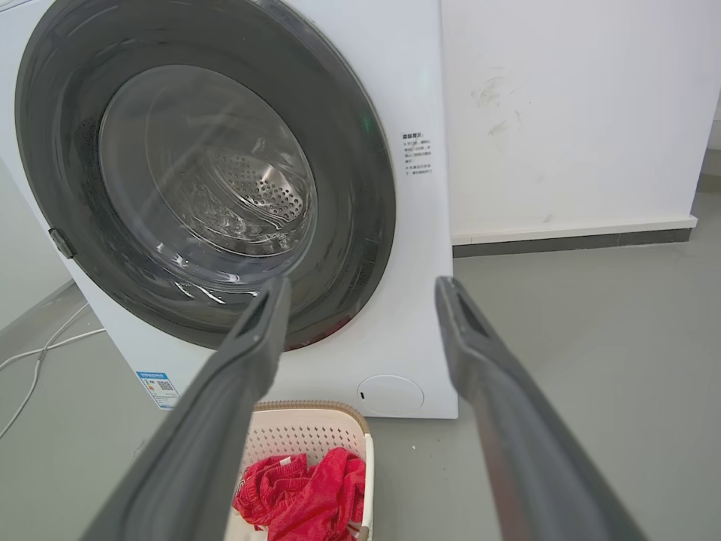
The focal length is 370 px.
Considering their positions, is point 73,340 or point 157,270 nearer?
point 157,270

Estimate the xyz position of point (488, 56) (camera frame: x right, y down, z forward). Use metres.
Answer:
(0.294, -0.493, 0.845)

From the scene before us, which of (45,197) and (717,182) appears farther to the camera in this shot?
(717,182)

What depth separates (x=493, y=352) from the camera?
8.1 cm

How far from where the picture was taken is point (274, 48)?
1.121 ft

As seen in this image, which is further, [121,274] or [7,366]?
[7,366]

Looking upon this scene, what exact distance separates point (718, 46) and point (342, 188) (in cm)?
95.7

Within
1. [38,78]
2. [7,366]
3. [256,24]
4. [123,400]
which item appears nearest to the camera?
[256,24]

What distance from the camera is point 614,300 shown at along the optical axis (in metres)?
0.87

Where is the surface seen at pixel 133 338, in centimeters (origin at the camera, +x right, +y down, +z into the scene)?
(-41.1, 12.3, 65.8)

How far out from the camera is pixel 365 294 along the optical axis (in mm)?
475

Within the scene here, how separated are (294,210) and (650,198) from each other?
3.160 ft

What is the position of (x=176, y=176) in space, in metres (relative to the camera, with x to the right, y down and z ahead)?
(-0.269, -0.138, 0.533)

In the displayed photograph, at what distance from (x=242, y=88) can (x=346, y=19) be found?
142 millimetres

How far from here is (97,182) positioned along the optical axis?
0.50 meters

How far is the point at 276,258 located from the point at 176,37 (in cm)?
30.3

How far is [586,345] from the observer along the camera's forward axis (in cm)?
77.8

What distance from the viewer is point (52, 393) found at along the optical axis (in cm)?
93.5

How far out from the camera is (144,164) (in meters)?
0.52

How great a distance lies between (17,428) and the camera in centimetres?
84.9

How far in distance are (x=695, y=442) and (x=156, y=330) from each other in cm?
90.4

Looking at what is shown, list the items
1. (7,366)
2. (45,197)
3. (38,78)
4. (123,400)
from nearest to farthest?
(38,78) → (45,197) → (123,400) → (7,366)

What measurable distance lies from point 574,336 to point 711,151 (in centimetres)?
99.8
